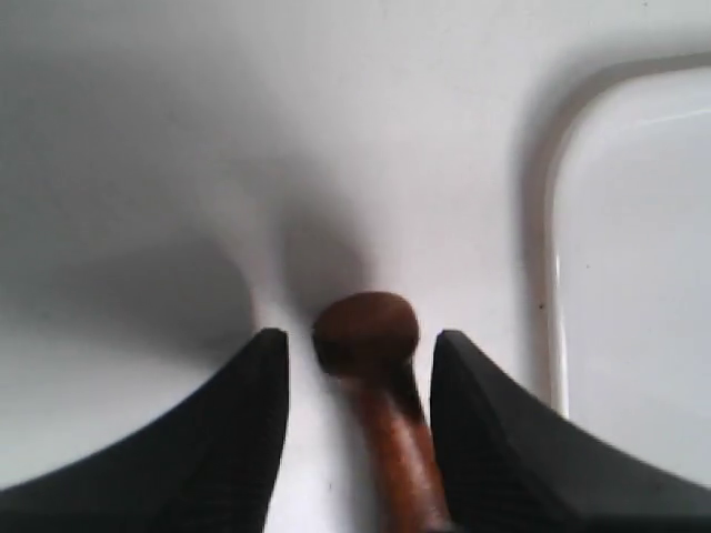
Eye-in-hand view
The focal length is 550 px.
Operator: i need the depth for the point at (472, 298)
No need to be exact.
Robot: 154 mm
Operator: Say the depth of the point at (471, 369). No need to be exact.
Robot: 96 mm
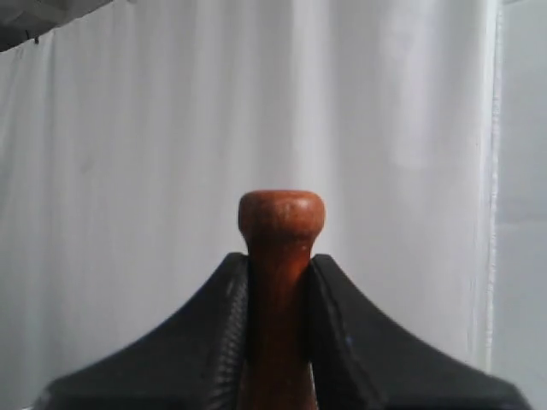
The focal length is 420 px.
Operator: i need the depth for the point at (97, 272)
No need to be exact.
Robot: 882 mm
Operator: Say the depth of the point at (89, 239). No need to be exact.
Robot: 906 mm
